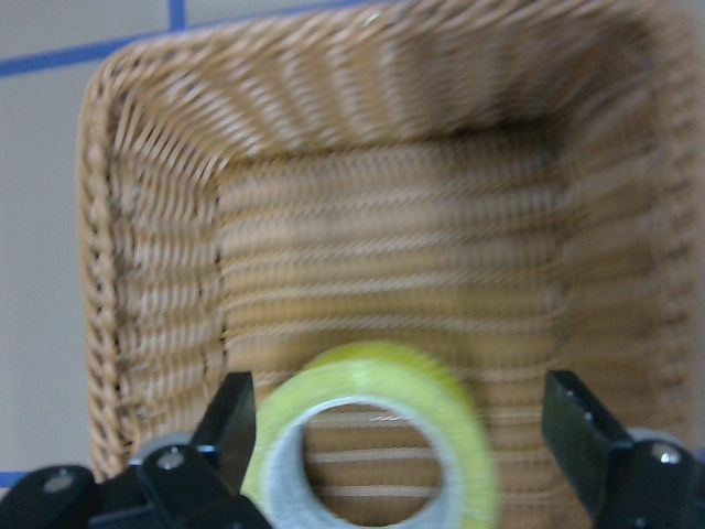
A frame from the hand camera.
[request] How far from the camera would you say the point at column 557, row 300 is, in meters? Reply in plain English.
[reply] 0.255 metres from the camera.
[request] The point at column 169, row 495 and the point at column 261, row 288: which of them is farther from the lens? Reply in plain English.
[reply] The point at column 261, row 288, by depth.
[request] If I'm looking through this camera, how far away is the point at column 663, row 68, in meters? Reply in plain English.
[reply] 0.179 metres.
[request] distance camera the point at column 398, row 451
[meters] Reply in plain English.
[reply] 0.269 metres, roughly.
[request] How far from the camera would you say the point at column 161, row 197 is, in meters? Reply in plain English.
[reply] Around 0.241 metres.
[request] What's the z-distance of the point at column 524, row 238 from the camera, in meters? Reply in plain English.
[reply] That's 0.256 metres.
